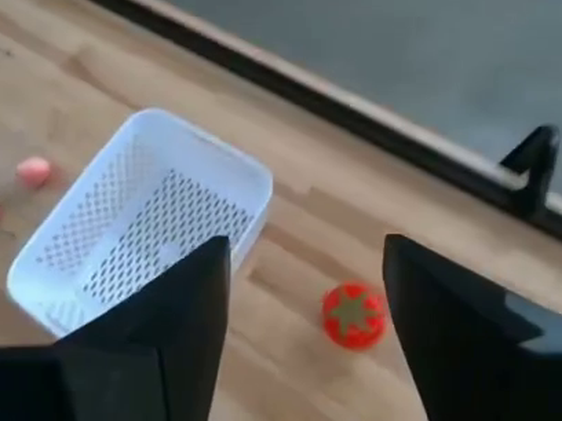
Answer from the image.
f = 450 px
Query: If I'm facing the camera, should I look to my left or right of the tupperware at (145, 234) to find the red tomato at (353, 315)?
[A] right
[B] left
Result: [B]
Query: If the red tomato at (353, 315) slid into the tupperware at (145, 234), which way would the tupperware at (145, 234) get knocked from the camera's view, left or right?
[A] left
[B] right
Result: [A]
